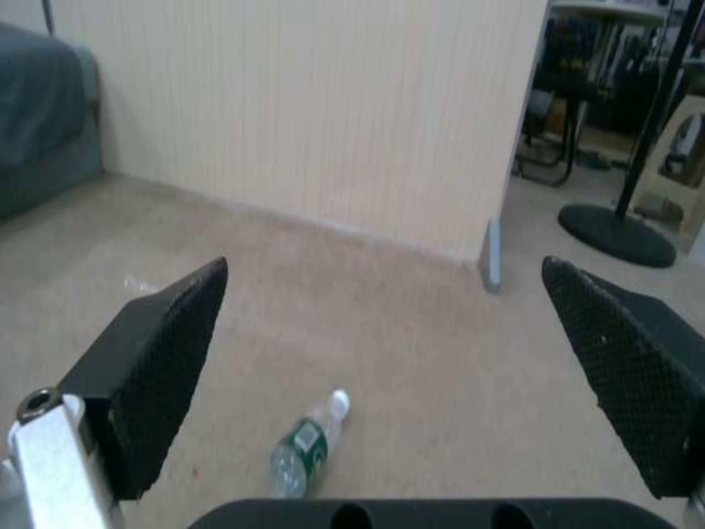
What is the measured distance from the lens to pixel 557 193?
5.858ft

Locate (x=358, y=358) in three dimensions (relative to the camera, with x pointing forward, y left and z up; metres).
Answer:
(0.688, -0.012, -0.136)

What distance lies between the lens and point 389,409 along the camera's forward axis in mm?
604

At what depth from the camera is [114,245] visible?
34.47 inches

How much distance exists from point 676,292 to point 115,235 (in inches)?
64.52

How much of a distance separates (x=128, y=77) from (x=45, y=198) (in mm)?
346

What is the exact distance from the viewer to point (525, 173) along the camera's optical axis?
2027mm

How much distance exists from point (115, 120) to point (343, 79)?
0.747m

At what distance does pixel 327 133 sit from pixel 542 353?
69.4cm

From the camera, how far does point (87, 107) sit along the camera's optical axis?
1041 mm

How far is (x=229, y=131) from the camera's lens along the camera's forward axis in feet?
3.537

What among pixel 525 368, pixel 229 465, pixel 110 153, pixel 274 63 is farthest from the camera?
pixel 110 153

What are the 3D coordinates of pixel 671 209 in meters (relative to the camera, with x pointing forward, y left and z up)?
(1.722, -1.552, 0.203)

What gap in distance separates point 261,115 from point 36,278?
606mm

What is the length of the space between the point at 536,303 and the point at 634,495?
444 millimetres

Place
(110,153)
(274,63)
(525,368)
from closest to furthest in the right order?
(525,368) → (274,63) → (110,153)

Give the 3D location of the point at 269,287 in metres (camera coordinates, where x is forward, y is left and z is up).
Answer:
(0.828, 0.192, -0.040)

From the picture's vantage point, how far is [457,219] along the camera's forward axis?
1.045m

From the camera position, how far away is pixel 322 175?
107.6cm

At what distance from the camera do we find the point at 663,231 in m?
1.565

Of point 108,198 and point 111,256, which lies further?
point 108,198

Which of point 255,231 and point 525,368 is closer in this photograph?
point 525,368

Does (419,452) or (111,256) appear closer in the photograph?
(419,452)
